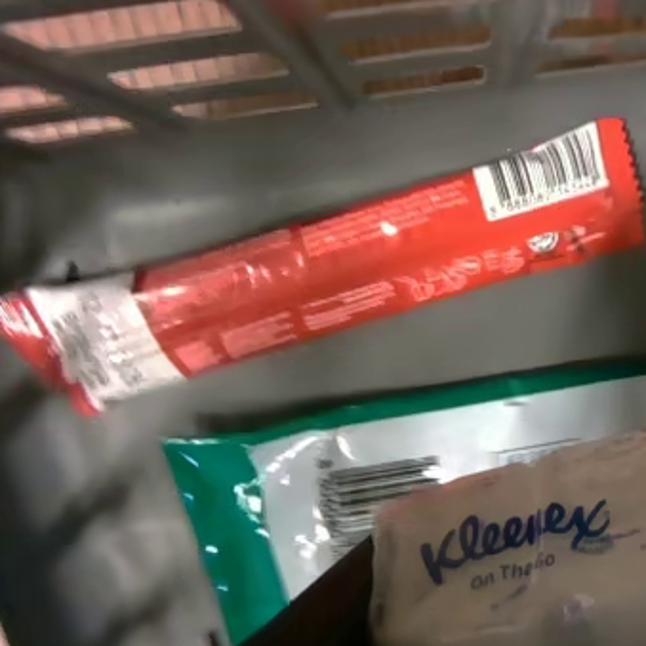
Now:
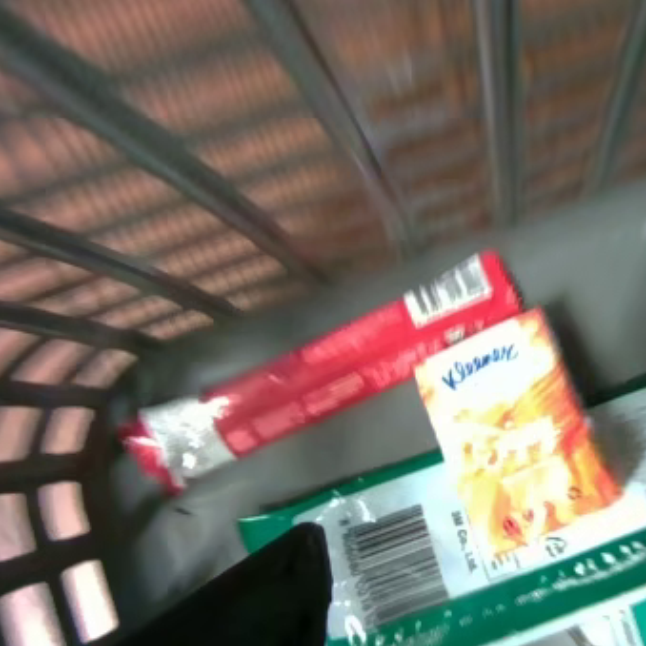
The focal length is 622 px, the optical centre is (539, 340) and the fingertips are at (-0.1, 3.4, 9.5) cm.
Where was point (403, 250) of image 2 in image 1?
[491, 78]
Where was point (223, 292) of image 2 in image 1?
[162, 90]
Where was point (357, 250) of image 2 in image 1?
[421, 64]
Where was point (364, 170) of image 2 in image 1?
out of view
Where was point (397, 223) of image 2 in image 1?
[507, 28]
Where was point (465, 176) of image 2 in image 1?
out of view
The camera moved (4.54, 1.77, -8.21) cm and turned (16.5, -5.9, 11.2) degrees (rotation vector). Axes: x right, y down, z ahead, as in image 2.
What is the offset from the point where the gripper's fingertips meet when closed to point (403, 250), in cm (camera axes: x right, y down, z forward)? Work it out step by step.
Match in image 1: (491, 78)
Lens distortion: small
Corrected for the turn = (491, 78) rotated by (-16.5, 5.9, -11.2) degrees = (527, 278)
Shift in x = 527 - 403 = 124 px
Pixels from centre = 527 - 539 = -12 px
Depth = (focal length × move right - pixels from centre × move ahead) / shift = (622 × 4.54 - (-12) × (-8.21)) / 124 = (2823.88 - 98.52) / 124 = 2725.36 / 124 = 22.0 cm
Right of the camera = (x - centre x) × depth / focal length = (403 - 539) × 22.0 / 622 = -4.8 cm
Down from the camera = (y - centre y) × depth / focal length = (250 - 340) × 22.0 / 622 = -3.2 cm
Offset = (right, down, depth) - fingertips = (-4.8, -3.2, 22.0) - (-0.1, 3.4, 9.5) = (-4.7, -6.6, 12.5) cm
Between the fingers? no
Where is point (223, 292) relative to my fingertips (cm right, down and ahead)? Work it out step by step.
Match in image 1: (162, 90)
Lens distortion: small
Corrected for the turn = (162, 90) rotated by (-16.5, 5.9, -11.2) degrees = (241, 350)
Shift in y = 350 - 292 = 58 px
Pixels from centre = 350 - 340 = 10 px
Depth = (focal length × move down - pixels from centre × move ahead) / shift = (622 × 1.77 - 10 × (-8.21)) / 58 = (1100.94 - (-82.1)) / 58 = 1183.04 / 58 = 20.4 cm
Right of the camera = (x - centre x) × depth / focal length = (223 - 539) × 20.4 / 622 = -10.4 cm
Down from the camera = (y - centre y) × depth / focal length = (292 - 340) × 20.4 / 622 = -1.6 cm
Offset = (right, down, depth) - fingertips = (-10.4, -1.6, 20.4) - (-0.1, 3.4, 9.5) = (-10.3, -5.0, 10.9) cm
Between the fingers? no
